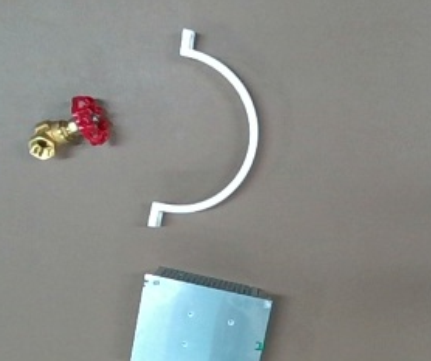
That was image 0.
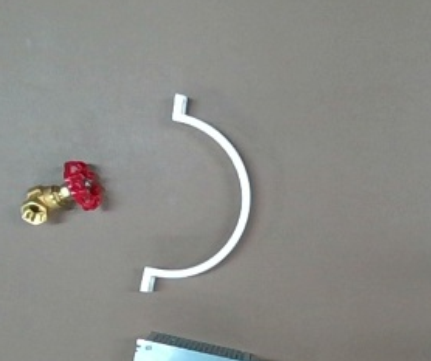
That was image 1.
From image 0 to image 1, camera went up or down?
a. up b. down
a. up
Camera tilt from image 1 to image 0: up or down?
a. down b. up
a. down
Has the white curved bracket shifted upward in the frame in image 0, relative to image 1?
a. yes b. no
a. yes
